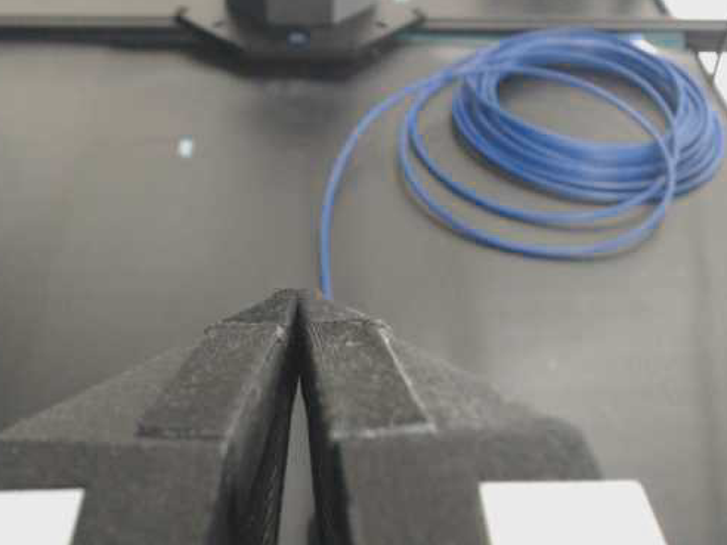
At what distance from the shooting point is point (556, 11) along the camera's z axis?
690 mm

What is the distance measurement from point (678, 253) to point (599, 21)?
244 mm

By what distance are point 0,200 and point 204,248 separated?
0.396 feet

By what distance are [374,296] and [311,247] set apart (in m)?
0.05

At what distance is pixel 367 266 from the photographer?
0.47 m

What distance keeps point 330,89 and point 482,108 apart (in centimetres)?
10.9

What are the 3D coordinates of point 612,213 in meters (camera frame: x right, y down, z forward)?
(0.130, -0.031, 0.500)

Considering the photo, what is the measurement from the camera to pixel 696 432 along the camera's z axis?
1.295 feet

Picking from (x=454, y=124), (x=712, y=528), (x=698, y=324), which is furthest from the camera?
(x=454, y=124)

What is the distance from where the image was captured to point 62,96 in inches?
23.24

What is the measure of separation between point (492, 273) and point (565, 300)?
0.122 feet

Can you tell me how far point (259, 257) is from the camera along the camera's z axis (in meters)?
0.47

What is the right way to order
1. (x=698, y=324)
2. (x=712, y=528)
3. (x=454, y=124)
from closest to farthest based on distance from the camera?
(x=712, y=528) < (x=698, y=324) < (x=454, y=124)

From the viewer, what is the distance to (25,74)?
24.07 inches

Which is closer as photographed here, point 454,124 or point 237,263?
point 237,263

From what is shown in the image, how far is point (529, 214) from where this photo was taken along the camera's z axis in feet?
1.63

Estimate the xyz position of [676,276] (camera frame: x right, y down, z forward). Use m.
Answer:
(0.155, 0.002, 0.475)

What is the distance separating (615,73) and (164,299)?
0.35 meters

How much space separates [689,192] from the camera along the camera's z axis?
53.2 centimetres

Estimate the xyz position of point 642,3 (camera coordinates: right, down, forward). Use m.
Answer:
(0.206, -0.199, 0.705)

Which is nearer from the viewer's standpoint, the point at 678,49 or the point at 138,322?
the point at 138,322

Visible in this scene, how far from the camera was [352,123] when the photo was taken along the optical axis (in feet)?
1.90
